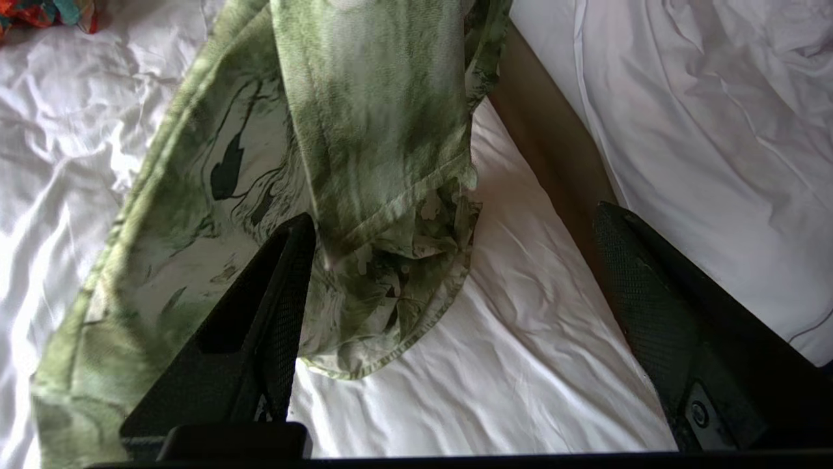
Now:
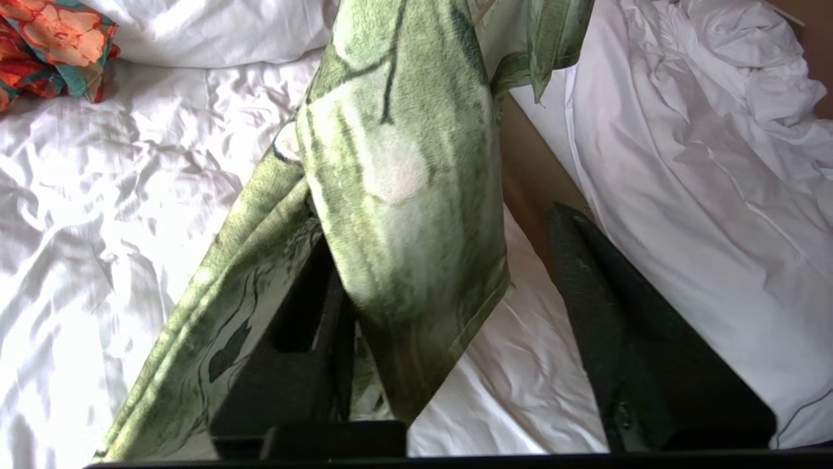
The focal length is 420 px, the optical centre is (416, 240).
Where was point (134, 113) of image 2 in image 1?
[131, 45]
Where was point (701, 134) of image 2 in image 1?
[715, 66]
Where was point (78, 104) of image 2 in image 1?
[73, 34]
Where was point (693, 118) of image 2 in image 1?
[708, 49]
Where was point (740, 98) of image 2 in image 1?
[760, 27]
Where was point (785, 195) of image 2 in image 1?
[798, 128]
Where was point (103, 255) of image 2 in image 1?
[114, 187]
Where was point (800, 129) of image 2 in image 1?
[820, 59]
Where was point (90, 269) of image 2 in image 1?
[103, 199]
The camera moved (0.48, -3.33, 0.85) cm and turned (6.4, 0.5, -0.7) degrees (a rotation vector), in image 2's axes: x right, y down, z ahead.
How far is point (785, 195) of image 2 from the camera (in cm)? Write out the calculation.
Match in image 1: (798, 128)
Lens distortion: small
Corrected for the turn = (798, 128) rotated by (-6.4, -0.5, 0.7) degrees = (784, 182)
Parallax in y = 182 - 195 = -13 px
Pixels from centre = 182 - 240 = -58 px
Depth = (focal length · move down - pixels from centre · move ahead) / parallax = (420 · (-3.33) - (-58) · 0.85) / (-13) = (-1398.6 - (-49.3)) / (-13) = -1349.3 / (-13) = 103.8 cm
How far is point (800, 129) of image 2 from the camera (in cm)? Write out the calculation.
Match in image 1: (820, 59)
Lens distortion: small
Corrected for the turn = (820, 59) rotated by (-6.4, -0.5, 0.7) degrees = (799, 118)
Parallax in y = 118 - 129 = -11 px
Pixels from centre = 118 - 240 = -122 px
Depth = (focal length · move down - pixels from centre · move ahead) / parallax = (420 · (-3.33) - (-122) · 0.85) / (-11) = (-1398.6 - (-103.7)) / (-11) = -1294.9 / (-11) = 117.7 cm
